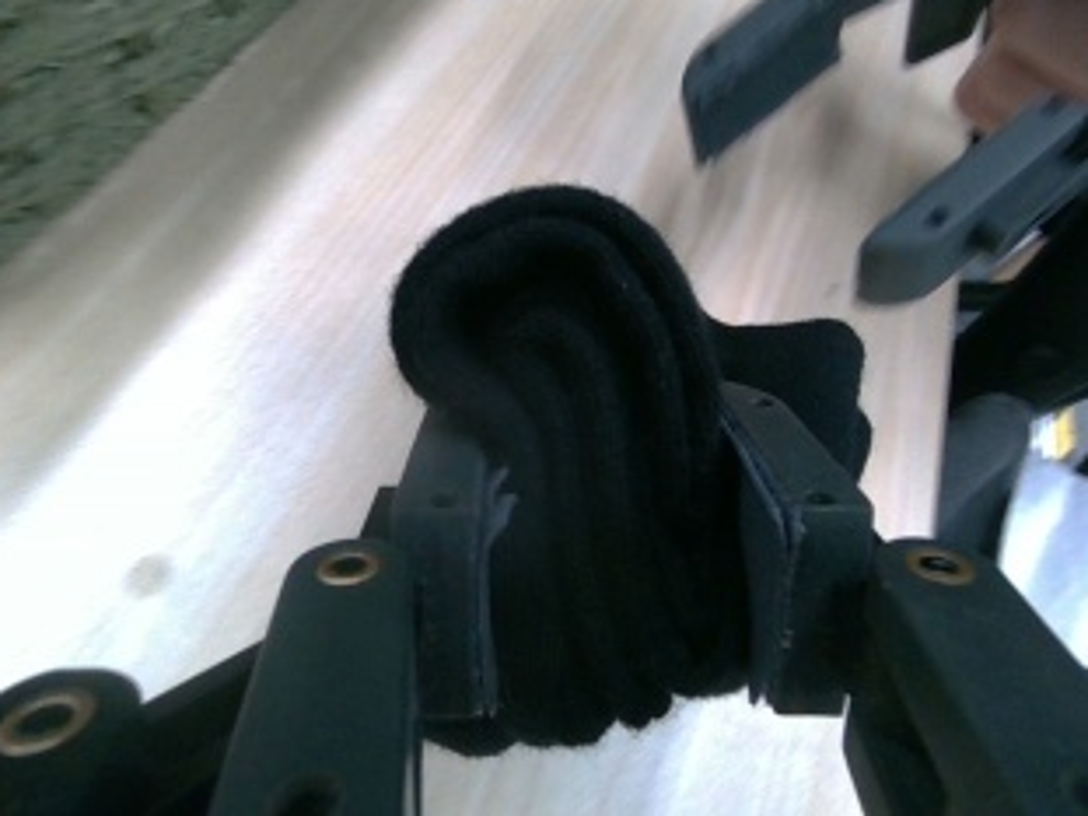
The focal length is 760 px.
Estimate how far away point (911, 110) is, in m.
0.276
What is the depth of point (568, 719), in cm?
8.7
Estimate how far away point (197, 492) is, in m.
0.127
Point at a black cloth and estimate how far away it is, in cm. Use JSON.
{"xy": [561, 344], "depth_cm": 8.6}
